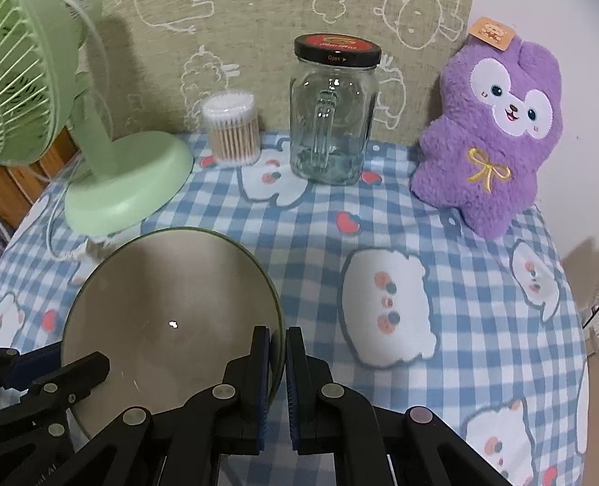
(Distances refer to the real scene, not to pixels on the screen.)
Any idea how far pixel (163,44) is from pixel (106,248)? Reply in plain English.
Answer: Approximately 0.240 m.
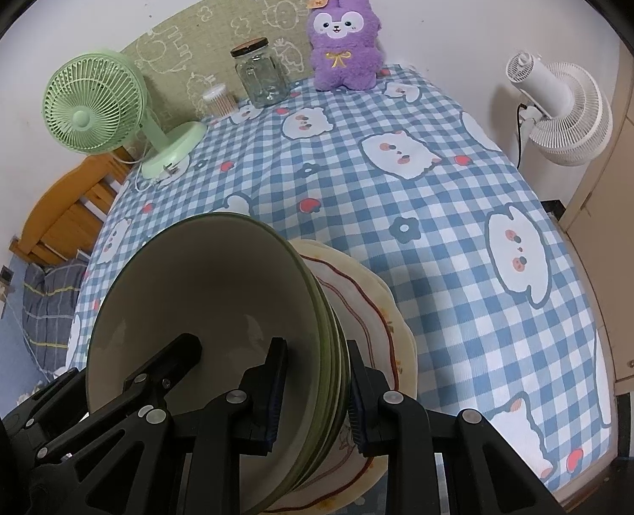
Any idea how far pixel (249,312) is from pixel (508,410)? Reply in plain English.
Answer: Approximately 0.196 m.
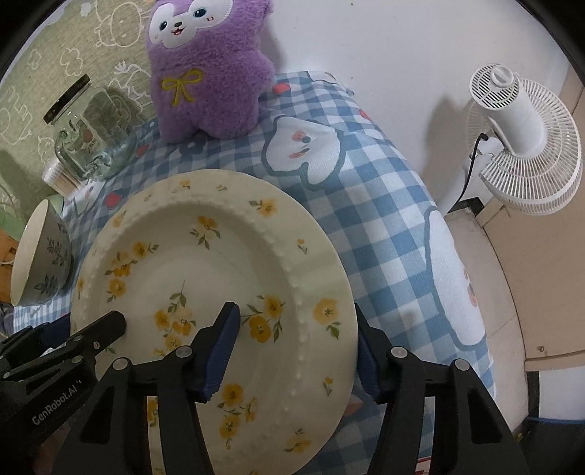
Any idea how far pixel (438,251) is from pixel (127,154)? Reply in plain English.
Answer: Approximately 0.337 m.
